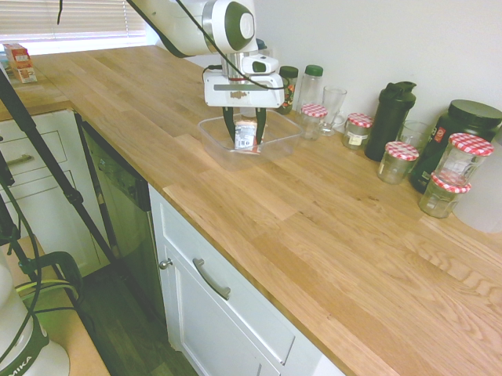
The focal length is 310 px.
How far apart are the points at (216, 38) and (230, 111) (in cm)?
21.5
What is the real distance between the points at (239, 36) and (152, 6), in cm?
15.7
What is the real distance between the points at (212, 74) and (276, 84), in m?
0.163
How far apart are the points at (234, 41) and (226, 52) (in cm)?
3.3
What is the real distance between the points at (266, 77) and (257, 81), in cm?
2.8
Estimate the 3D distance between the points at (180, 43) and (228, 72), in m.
0.127
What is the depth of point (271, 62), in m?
0.670
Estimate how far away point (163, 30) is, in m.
0.574
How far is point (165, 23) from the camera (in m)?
0.564
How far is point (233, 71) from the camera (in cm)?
68.1
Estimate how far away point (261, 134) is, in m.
0.775
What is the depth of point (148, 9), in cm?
51.1
